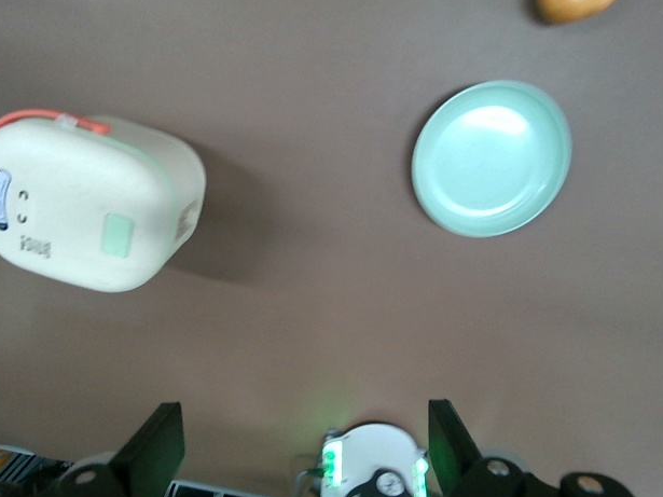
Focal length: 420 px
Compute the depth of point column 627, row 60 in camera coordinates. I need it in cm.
I'd estimate 51.0 centimetres.
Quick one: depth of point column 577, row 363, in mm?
665 millimetres from the camera.
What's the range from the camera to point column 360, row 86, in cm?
About 53.2 centimetres from the camera.
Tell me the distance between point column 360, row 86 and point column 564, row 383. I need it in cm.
It's about 57.5 centimetres.
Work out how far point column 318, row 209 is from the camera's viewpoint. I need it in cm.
The depth is 59.1 centimetres.
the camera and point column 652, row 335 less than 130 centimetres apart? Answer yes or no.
yes
